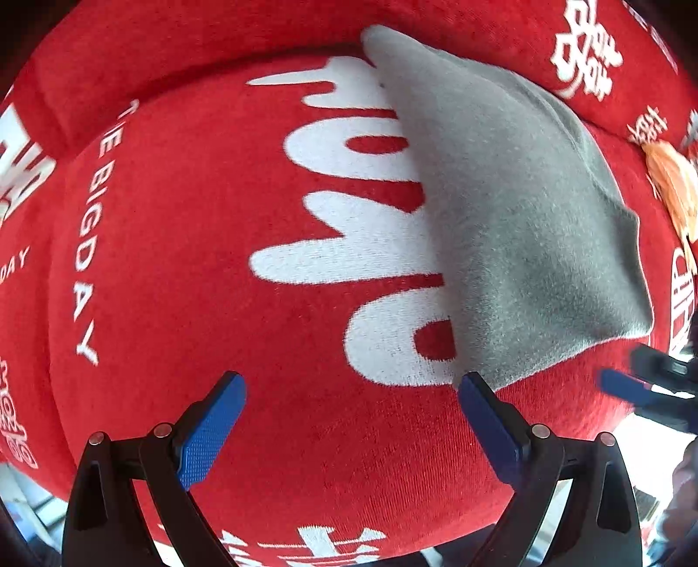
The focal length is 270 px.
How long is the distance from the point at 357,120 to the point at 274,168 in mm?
94

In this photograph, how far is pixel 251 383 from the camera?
17.2cm

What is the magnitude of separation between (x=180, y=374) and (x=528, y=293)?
0.865 feet

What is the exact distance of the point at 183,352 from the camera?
0.174 meters

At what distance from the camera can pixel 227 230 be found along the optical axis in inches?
7.59

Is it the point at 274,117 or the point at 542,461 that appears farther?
the point at 274,117

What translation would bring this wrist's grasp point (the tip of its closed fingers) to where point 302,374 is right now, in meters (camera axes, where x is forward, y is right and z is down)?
(0.045, -0.032, 0.017)

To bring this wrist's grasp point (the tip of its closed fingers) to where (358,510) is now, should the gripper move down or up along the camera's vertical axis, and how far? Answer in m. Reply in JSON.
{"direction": "down", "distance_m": 0.124}

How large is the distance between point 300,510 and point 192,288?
18.9 cm

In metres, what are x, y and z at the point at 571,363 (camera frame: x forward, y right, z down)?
(0.173, 0.194, 0.059)

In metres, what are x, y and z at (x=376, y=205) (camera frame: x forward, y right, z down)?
(0.203, 0.020, -0.072)

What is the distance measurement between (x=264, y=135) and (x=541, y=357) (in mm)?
297

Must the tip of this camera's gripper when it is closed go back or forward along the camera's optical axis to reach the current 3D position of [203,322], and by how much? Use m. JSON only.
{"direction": "forward", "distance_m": 0.048}

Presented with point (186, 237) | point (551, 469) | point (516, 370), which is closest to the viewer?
point (551, 469)

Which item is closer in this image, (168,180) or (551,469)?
(551,469)

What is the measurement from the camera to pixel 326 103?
22.5 cm

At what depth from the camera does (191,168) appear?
0.676 ft

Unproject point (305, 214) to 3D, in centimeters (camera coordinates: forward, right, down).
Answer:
(19.9, -3.5, -6.4)

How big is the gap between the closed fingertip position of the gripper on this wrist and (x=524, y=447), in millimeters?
89

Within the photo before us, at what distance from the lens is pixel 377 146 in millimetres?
213

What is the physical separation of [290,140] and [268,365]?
19.5 cm

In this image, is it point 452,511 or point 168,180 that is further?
point 168,180

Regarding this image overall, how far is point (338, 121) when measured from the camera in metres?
0.218

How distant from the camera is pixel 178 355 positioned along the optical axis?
17.3 cm

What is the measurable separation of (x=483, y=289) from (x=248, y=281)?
0.166 metres

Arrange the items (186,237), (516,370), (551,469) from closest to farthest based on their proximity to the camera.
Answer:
(551,469)
(516,370)
(186,237)

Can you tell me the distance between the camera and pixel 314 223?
199 mm
